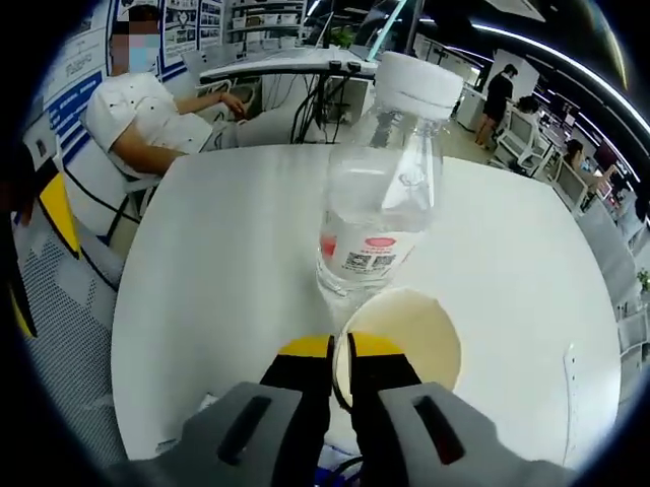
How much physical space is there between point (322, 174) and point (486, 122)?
11.288ft

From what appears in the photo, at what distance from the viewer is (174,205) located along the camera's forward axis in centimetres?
21.7

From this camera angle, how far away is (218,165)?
0.27 meters

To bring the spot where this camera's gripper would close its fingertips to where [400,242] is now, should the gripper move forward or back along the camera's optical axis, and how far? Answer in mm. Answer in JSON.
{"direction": "back", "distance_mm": 32}

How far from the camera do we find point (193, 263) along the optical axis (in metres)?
0.18

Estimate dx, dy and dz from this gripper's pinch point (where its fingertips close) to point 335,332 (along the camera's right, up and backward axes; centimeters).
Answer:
(-1.0, -2.1, -3.4)

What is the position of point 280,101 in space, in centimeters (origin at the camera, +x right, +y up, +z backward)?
(-36.8, 93.4, -122.4)

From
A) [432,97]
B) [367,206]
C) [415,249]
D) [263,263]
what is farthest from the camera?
[415,249]

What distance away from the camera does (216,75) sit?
0.20 meters

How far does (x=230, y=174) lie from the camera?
26.1cm

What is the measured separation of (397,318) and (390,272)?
0.03 meters

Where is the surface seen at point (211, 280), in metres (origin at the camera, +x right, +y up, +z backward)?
(-0.113, -0.039, -0.171)

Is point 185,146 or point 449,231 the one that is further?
point 185,146

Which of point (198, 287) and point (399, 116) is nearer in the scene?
point (399, 116)

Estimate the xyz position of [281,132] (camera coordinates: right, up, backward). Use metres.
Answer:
(-0.173, 0.347, -0.629)

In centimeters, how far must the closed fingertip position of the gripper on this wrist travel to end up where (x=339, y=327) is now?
4.2

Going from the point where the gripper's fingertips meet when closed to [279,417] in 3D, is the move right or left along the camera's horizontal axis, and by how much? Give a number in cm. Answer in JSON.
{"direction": "left", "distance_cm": 2.7}

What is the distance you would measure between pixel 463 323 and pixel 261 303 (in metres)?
0.19

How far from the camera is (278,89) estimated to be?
3.810ft

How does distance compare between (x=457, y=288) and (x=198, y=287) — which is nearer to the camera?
(x=198, y=287)

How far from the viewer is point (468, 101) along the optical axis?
2.69 m

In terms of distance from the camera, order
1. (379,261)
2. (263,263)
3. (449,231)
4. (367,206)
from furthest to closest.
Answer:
(449,231) → (263,263) → (379,261) → (367,206)

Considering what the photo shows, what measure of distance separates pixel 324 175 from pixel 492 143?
3.57 m

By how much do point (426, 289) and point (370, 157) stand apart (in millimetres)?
163

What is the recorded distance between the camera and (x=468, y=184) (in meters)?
0.33

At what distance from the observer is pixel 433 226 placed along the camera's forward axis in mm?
250

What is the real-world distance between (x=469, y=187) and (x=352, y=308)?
31.8cm
